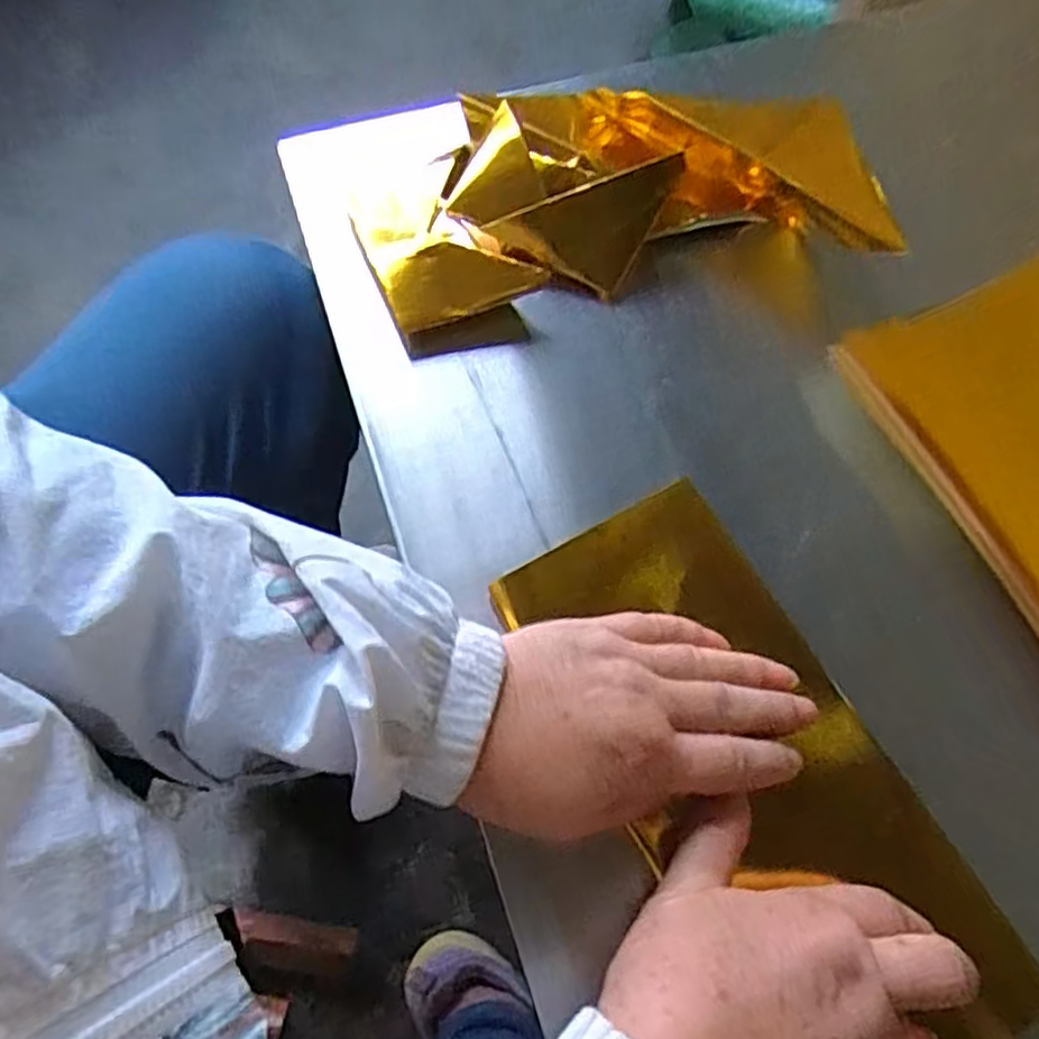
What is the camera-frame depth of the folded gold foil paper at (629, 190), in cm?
39.6
